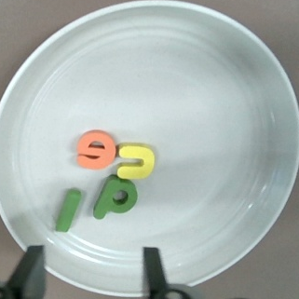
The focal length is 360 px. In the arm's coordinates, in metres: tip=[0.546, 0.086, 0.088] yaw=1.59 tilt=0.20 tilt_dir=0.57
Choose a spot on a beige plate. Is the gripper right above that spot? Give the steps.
Beige plate: at (227, 78)
Where the gripper would land: (88, 187)
Gap right in the image ≈ 0.092 m
Gap up in the image ≈ 0.072 m
Image right, in the arm's axes = (cos(yaw), sin(yaw)) = (cos(1.59), sin(1.59)) = (-0.019, 1.000)
Image up, in the arm's axes = (-sin(yaw), cos(yaw)) = (-1.000, -0.019)
Move = gap right * image right + gap up * image up = 0.092 * (-0.019, 1.000) + 0.072 * (-1.000, -0.019) = (-0.074, 0.091) m
Goal = tip + move = (0.546, 0.086) + (-0.074, 0.091) = (0.472, 0.177) m
Distance to move = sqrt((-0.074)^2 + 0.091^2) = 0.117 m
Lined up (within 0.02 m)? 0.117 >= 0.02, so no
